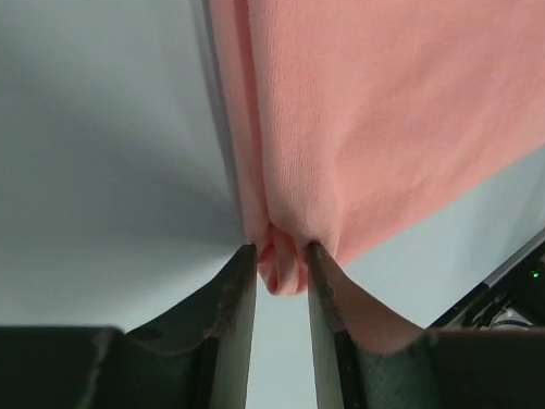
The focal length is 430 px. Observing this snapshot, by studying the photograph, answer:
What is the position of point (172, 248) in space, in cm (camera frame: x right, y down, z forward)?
(-3.2, 1.4, 13.6)

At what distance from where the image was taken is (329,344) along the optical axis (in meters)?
0.089

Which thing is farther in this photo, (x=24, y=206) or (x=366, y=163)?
(x=366, y=163)

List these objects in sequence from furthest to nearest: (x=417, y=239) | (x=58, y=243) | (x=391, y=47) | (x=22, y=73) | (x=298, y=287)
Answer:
(x=417, y=239) > (x=298, y=287) > (x=391, y=47) > (x=58, y=243) > (x=22, y=73)

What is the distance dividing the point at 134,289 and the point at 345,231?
0.268ft

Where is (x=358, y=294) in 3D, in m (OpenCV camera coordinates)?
(0.020, 0.021, 0.100)

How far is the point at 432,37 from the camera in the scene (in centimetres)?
14.4

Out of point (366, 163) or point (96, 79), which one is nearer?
point (96, 79)

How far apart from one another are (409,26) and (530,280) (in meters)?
0.443

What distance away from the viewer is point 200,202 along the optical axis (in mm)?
132

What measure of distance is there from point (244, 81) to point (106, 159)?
3.9cm

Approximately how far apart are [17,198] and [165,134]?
1.45 inches

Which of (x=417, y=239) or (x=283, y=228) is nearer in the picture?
(x=283, y=228)

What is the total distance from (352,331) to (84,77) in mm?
75

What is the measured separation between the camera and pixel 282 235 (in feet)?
0.479

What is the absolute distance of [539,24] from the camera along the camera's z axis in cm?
18.2

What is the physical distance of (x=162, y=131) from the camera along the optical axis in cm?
10.9

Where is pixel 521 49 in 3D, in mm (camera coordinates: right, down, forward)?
(110, -69, 183)

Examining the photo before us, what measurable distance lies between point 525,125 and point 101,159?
0.214 meters

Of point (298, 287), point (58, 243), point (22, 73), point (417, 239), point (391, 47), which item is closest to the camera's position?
point (22, 73)

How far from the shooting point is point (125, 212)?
117 millimetres

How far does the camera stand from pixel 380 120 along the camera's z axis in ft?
0.492

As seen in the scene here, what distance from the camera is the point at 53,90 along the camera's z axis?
8.8 centimetres
